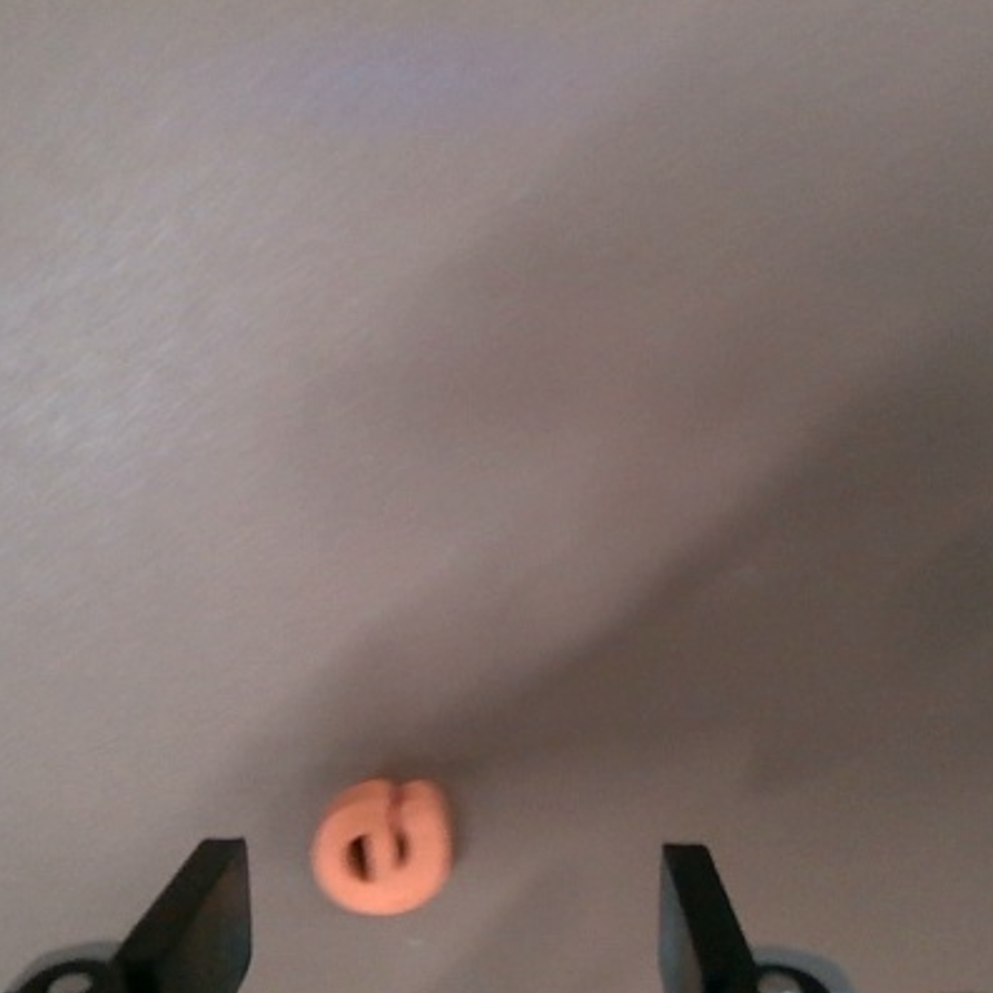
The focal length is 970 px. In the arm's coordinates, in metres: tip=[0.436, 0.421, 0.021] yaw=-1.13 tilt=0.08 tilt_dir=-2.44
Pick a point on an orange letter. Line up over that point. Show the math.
Orange letter: at (382, 846)
Spot straight below the gripper: (466, 804)
Gap right in the image ≈ -0.016 m
Gap up in the image ≈ -0.003 m
Image right, in the arm's axes = (cos(yaw), sin(yaw)) = (cos(-1.13), sin(-1.13)) = (0.427, -0.904)
Image up, in the arm's axes = (-sin(yaw), cos(yaw)) = (0.904, 0.427)
Move = gap right × image right + gap up × image up = -0.016 × (0.427, -0.904) + (-0.003) × (0.904, 0.427) = (-0.010, 0.013) m
Target = tip + move = (0.436, 0.421) + (-0.010, 0.013) = (0.426, 0.434) m
Length of the move = √((-0.010)² + 0.013²) = 0.016 m
Lined up already (within 0.02 m)? 0.016 < 0.02, so yes
